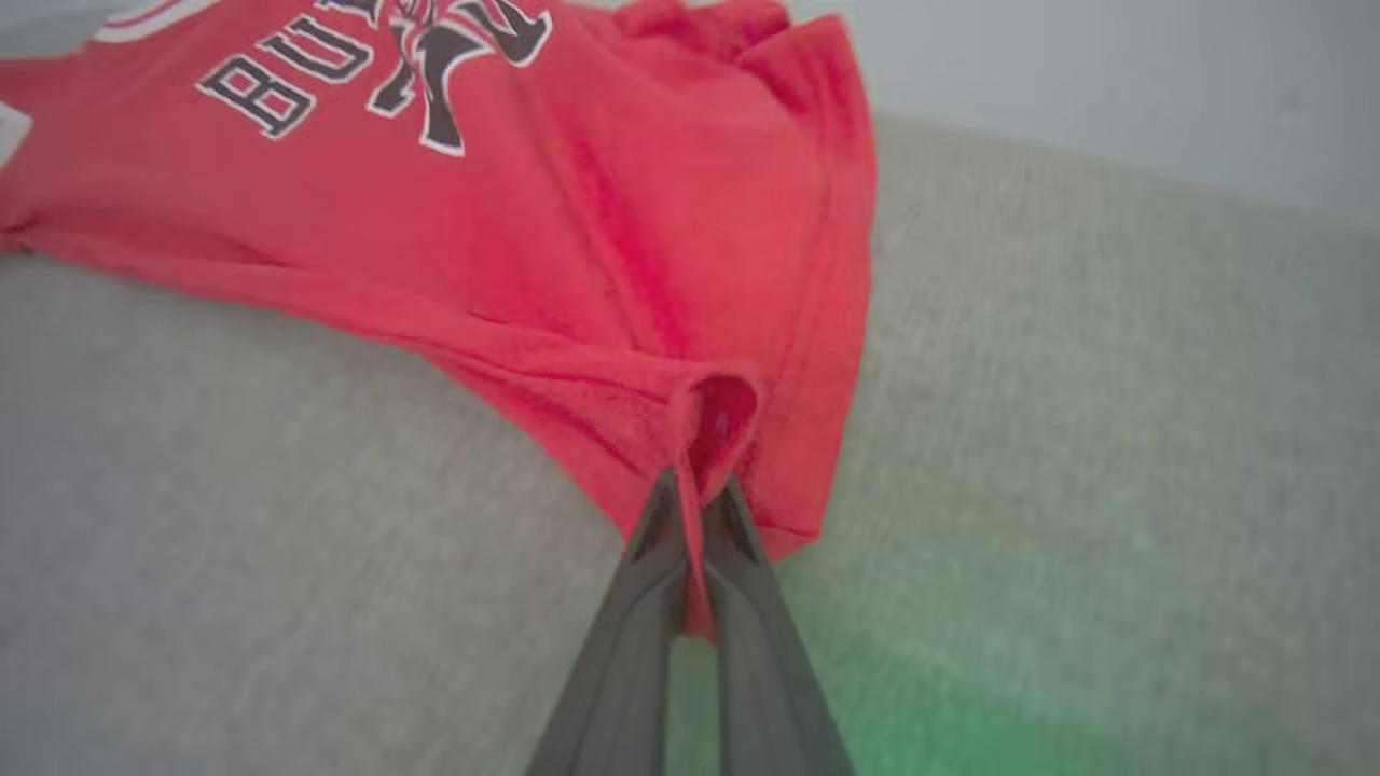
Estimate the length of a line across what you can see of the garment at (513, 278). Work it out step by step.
Real size ≈ 22.4 cm
Endpoints: (141, 278), (868, 278)
Apparent size = 868 - 141 = 727 px
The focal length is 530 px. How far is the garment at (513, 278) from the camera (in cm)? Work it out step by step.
Distance from the camera = focal length × real size / apparent size = 530 × 22.4 / 727 = 16.3 cm
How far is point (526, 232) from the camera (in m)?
0.155
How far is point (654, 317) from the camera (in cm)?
14.1
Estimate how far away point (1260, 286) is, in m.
0.156
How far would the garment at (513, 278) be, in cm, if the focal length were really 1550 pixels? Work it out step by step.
Distance from the camera = focal length × real size / apparent size = 1550 × 22.4 / 727 = 47.8 cm
